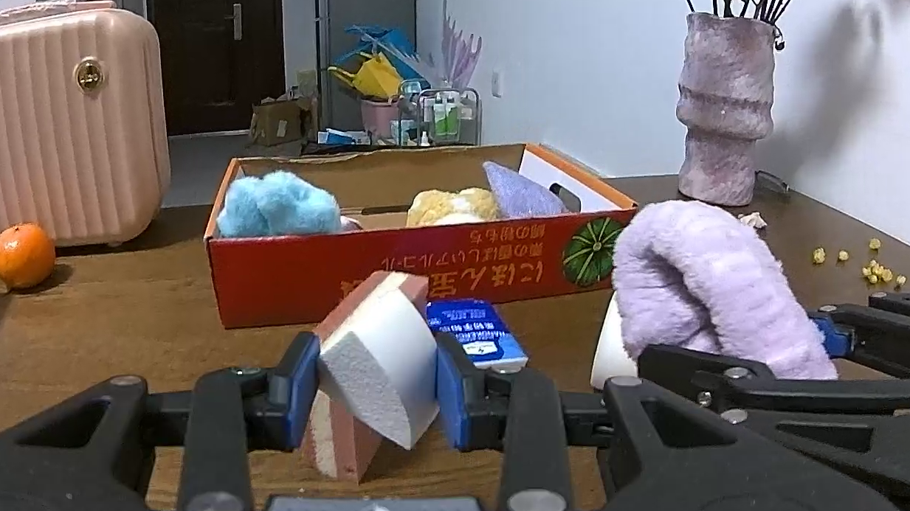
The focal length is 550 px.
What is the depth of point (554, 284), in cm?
41.1
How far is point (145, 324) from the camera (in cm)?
38.3
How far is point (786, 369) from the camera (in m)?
0.125
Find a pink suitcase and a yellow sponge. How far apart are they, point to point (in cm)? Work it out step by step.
Pink suitcase: pixel (26, 123), depth ≈ 44.4 cm
Yellow sponge: pixel (450, 205), depth ≈ 45.5 cm
Gap in the image plane ≈ 40.1 cm
Depth gap = 45.5 - 44.4 = 1.1 cm
Distance = sqrt(gap in the image plane^2 + depth gap^2) = sqrt(40.1^2 + 1.1^2) = 40.1 cm
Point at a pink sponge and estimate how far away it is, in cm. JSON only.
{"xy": [341, 443], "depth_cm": 23.5}
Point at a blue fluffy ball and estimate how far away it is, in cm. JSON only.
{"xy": [278, 205], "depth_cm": 35.1}
